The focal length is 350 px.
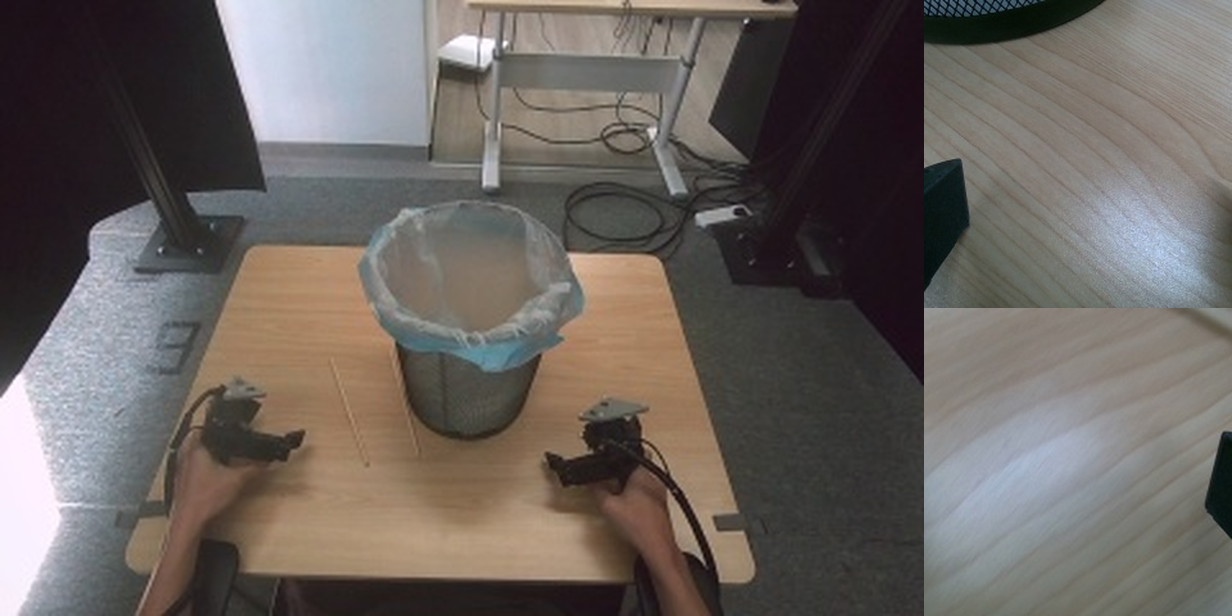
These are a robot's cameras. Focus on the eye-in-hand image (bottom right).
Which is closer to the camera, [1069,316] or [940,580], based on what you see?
[940,580]

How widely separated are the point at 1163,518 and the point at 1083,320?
8.3 centimetres

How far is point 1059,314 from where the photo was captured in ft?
0.46

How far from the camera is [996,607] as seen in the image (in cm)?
10.0

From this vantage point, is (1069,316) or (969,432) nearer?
(969,432)

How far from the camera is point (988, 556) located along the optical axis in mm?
104

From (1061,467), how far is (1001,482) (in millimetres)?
21

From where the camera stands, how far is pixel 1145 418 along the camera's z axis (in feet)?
0.43

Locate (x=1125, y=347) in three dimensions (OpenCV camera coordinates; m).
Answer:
(0.018, -0.046, 0.140)

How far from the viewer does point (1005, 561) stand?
0.10 meters

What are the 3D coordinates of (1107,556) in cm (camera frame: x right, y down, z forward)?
(0.9, 3.0, 11.2)

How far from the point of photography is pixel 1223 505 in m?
0.10

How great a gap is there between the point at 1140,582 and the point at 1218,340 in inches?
4.00

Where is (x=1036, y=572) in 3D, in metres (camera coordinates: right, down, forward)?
(-0.013, 0.034, 0.106)

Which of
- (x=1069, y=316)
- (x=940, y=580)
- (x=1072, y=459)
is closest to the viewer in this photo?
(x=940, y=580)

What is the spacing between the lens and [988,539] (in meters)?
0.11

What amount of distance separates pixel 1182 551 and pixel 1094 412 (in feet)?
0.18

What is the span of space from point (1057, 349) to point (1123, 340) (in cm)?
2.7

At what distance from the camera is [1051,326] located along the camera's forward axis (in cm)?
13.7

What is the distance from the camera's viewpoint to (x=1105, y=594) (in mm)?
108

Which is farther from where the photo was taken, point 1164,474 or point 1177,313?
point 1177,313

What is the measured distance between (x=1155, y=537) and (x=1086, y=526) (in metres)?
0.02

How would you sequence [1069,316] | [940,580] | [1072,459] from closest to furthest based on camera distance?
1. [940,580]
2. [1072,459]
3. [1069,316]
